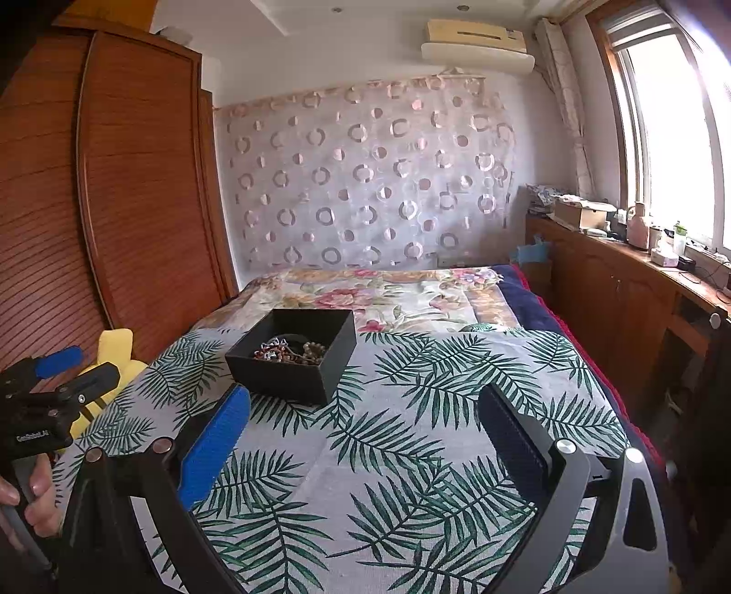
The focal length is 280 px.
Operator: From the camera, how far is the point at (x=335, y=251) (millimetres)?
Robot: Somewhere near 2213 mm.
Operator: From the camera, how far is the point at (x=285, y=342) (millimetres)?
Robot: Somewhere near 365 mm.
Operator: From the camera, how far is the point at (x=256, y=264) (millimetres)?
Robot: Somewhere near 2314 mm.
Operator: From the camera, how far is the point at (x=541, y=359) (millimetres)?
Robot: Somewhere near 314 mm.
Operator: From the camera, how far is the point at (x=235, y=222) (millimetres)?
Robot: Somewhere near 2165 mm.
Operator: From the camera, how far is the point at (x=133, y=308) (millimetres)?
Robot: Somewhere near 773 mm.
